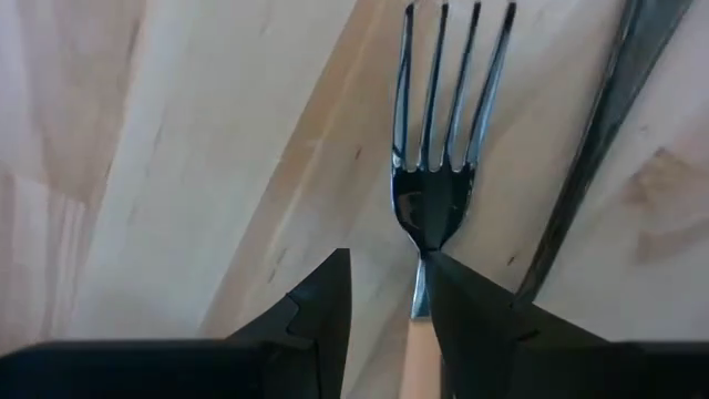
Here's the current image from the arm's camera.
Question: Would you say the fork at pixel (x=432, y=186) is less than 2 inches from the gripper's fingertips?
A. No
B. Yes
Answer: B

